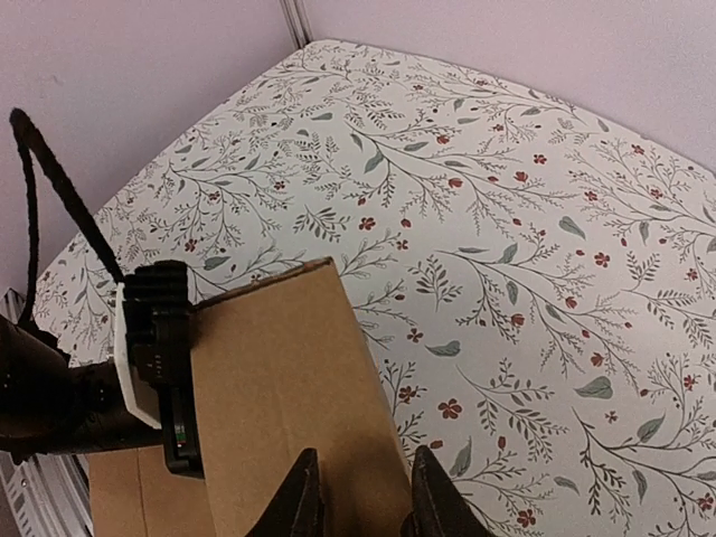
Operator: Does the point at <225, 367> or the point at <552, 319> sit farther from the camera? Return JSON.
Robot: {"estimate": "point at <552, 319>"}
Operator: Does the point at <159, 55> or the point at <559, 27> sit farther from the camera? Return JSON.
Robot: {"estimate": "point at <159, 55>"}
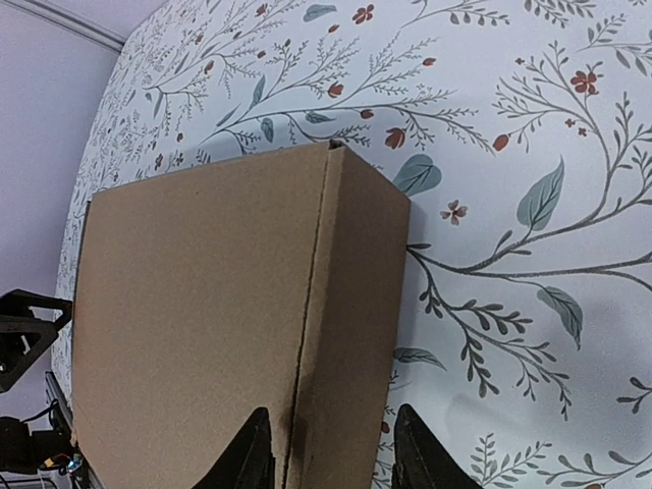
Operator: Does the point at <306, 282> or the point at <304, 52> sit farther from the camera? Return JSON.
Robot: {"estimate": "point at <304, 52>"}
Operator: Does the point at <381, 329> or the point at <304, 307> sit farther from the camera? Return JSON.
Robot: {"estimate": "point at <381, 329>"}
